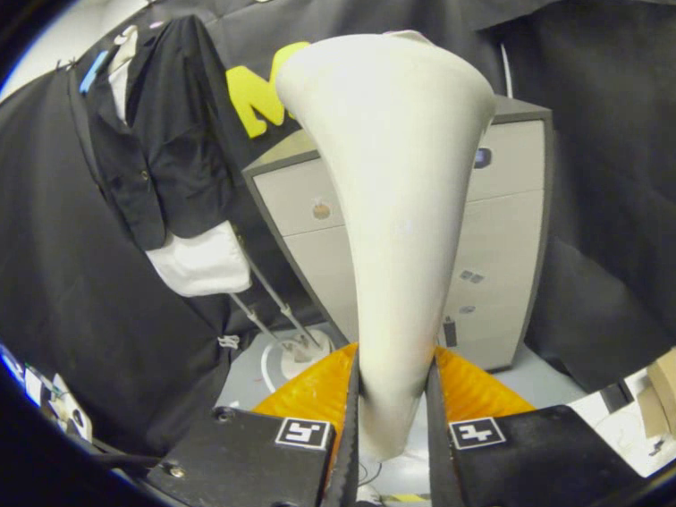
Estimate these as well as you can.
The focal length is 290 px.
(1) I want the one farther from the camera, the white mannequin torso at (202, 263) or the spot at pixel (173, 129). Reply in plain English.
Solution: It would be the white mannequin torso at (202, 263).
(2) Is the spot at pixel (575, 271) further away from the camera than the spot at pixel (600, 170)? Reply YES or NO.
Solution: YES
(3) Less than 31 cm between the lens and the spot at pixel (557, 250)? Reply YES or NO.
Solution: NO
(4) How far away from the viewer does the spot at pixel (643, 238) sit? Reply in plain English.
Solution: 33.1 cm from the camera.
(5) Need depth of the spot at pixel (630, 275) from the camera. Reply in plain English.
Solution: It's about 39.9 cm away.
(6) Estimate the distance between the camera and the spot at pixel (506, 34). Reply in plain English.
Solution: The spot at pixel (506, 34) sits about 49.2 cm away.
